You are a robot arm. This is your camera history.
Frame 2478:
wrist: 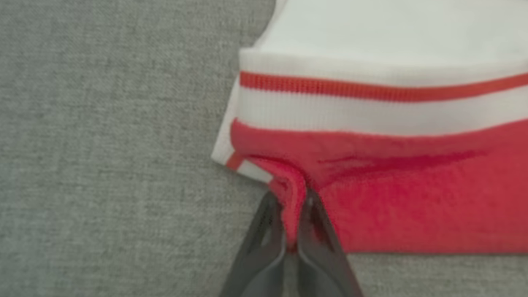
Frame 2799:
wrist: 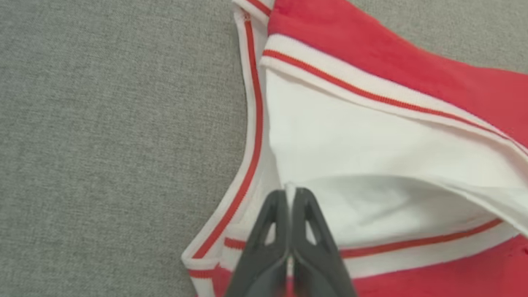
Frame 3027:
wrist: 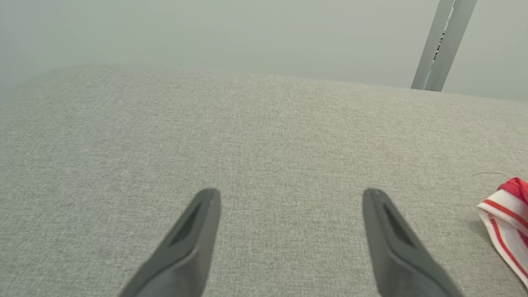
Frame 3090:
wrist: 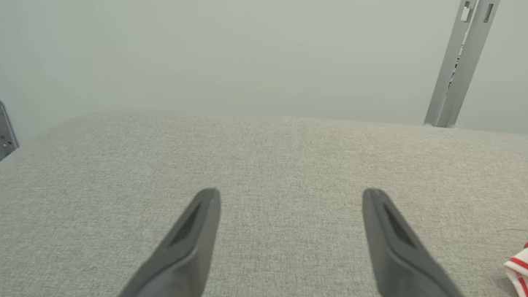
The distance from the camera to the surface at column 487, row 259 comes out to 251 mm.
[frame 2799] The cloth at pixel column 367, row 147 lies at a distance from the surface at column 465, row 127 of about 49 mm.
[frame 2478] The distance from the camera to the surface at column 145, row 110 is 108 mm.
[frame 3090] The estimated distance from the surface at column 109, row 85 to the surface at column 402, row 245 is 823 mm.
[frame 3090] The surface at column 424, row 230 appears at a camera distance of 273 mm.
